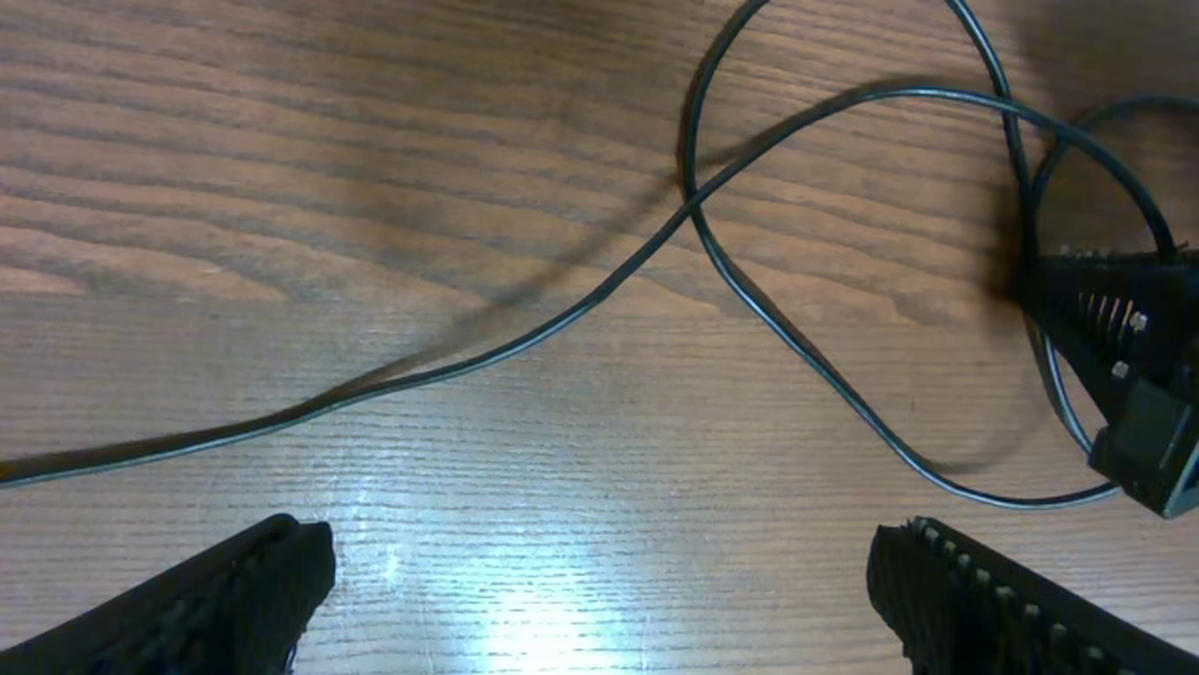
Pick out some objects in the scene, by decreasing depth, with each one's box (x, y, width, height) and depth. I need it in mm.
- black cable: [1029, 94, 170, 167]; 270 mm
- black plastic connector: [1019, 253, 180, 265]; 226 mm
- black cable: [0, 0, 1169, 508]; 196 mm

